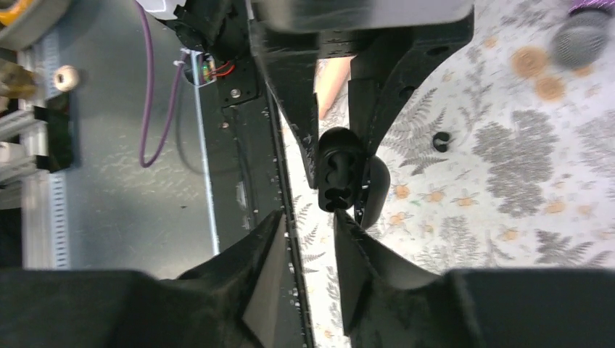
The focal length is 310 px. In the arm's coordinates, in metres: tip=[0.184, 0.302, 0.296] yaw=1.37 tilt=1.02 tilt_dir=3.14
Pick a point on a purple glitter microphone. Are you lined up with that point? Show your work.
Purple glitter microphone: pixel (582, 36)
Spot straight below the gripper: (379, 214)
Offset right in the picture ≈ 0.222 m
Offset up in the picture ≈ 0.186 m
Picture right, in the arm's axes = (cos(yaw), sin(yaw)) = (cos(1.37), sin(1.37)) = (0.199, 0.980)
Picture up, in the arm's axes = (-sin(yaw), cos(yaw)) = (-0.980, 0.199)
Move = offset right × picture right + offset up × picture up = 0.222 × (0.199, 0.980) + 0.186 × (-0.980, 0.199) = (-0.138, 0.255) m
New position = tip + move = (0.184, 0.302) + (-0.138, 0.255) = (0.046, 0.557) m
Distance to move = √((-0.138)² + 0.255²) = 0.290 m
Lined up (within 0.02 m)? 0.290 ≥ 0.02, so no
